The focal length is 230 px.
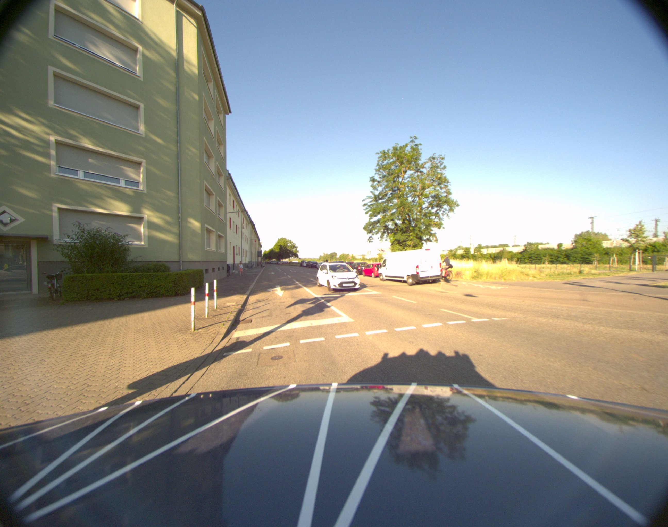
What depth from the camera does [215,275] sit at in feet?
61.6

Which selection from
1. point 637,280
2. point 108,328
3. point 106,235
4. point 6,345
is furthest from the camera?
point 637,280

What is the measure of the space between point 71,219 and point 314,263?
44140 mm

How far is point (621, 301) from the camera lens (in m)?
9.29

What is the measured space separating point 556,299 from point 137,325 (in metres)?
15.5

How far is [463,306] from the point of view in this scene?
28.1 ft

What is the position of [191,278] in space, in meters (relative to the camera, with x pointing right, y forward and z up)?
(-7.33, 11.96, -0.64)

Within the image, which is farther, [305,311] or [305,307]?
[305,307]

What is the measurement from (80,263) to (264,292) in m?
7.40

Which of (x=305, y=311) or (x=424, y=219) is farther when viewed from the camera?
(x=424, y=219)

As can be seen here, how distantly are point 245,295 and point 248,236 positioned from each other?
40954mm

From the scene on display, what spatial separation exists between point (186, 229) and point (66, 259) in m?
5.67

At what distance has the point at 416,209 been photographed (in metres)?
24.6

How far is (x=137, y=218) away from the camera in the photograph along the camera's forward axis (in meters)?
12.2

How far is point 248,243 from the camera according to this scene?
165 ft

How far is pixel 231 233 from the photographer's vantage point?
28.5 metres

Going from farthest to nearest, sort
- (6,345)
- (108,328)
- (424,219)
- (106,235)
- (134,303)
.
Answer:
(424,219)
(106,235)
(134,303)
(108,328)
(6,345)

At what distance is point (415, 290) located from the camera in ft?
47.9

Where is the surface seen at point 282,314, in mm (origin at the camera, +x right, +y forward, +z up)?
(-1770, 7869, -1605)

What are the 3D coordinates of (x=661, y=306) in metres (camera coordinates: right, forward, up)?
(11.54, 8.29, -1.43)

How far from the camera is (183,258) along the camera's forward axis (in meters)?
13.8

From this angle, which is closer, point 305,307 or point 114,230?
point 305,307

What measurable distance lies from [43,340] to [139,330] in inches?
65.4
